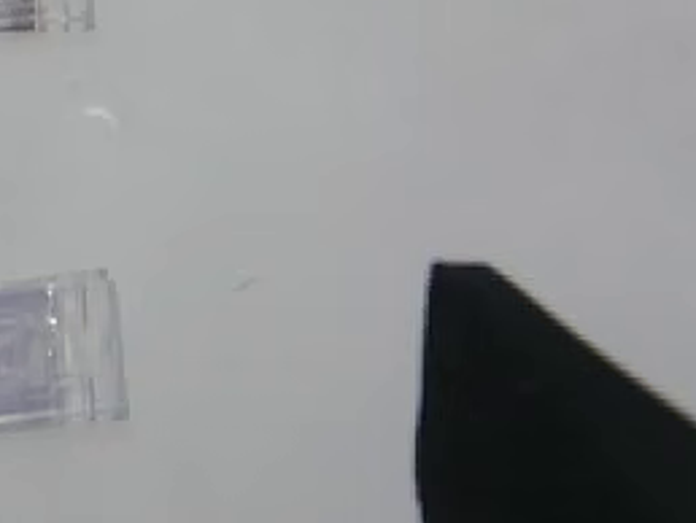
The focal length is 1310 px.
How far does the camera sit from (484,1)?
418 mm

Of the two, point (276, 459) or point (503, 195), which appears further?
point (503, 195)

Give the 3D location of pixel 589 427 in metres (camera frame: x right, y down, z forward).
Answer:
(0.016, 0.011, 0.093)

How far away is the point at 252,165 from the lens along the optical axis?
14.81 inches

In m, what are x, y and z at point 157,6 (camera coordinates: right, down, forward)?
(-0.058, -0.078, 0.399)

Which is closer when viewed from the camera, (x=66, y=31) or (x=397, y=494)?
(x=397, y=494)

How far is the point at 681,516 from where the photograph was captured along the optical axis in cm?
8.3

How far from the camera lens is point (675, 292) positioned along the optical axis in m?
0.377

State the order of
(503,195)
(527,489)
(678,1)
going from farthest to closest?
1. (678,1)
2. (503,195)
3. (527,489)

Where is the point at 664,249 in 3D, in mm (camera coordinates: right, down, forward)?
(86, -5, 384)

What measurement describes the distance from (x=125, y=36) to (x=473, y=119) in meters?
0.107

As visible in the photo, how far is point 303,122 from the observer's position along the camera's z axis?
0.386 metres

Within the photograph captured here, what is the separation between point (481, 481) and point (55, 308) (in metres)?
0.251

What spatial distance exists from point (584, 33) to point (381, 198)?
91 millimetres

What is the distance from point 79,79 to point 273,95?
2.29 inches

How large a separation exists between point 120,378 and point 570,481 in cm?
25.8

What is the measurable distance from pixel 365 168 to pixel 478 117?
0.130 feet

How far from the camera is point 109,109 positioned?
1.242 feet

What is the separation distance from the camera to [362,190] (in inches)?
14.90

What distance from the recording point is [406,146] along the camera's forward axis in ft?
1.272

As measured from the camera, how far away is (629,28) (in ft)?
1.381

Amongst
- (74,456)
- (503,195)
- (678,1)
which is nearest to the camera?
(74,456)

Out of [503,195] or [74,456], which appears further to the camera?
[503,195]
